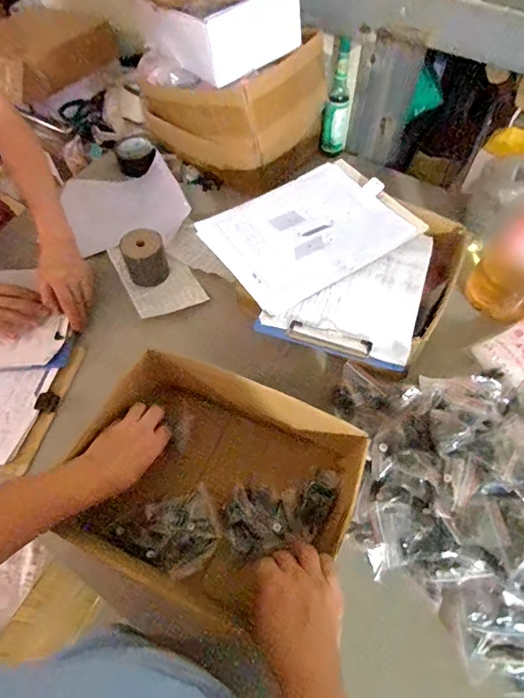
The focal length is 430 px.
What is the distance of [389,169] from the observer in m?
1.22

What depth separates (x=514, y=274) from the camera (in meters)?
0.71

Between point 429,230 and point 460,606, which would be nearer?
point 460,606

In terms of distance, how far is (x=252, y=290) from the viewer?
65.1cm

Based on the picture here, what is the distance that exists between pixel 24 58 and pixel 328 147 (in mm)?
846

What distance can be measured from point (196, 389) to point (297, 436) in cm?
15.6

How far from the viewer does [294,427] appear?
1.992 ft

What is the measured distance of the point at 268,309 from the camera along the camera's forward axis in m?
0.63

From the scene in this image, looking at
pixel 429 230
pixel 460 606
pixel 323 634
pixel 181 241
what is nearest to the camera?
pixel 323 634

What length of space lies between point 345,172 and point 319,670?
76.4cm

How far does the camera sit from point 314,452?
0.59 metres

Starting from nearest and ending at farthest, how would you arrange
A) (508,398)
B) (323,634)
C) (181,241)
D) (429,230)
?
(323,634), (508,398), (429,230), (181,241)

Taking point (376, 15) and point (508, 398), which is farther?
point (376, 15)

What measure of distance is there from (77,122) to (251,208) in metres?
0.78

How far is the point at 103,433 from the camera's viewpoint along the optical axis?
53.6 cm

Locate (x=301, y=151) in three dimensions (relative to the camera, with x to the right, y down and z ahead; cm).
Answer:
(9.2, -46.0, 100.9)

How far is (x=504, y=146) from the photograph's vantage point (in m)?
0.92

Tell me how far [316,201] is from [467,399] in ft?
1.36

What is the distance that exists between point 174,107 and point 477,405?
2.683 feet

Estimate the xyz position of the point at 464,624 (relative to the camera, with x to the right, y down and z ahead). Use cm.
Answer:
(24.5, 33.4, 52.6)

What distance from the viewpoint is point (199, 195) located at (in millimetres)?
993

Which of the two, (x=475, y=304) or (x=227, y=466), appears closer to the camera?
(x=227, y=466)

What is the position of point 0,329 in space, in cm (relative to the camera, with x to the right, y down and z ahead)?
(-45.9, -3.5, 76.3)
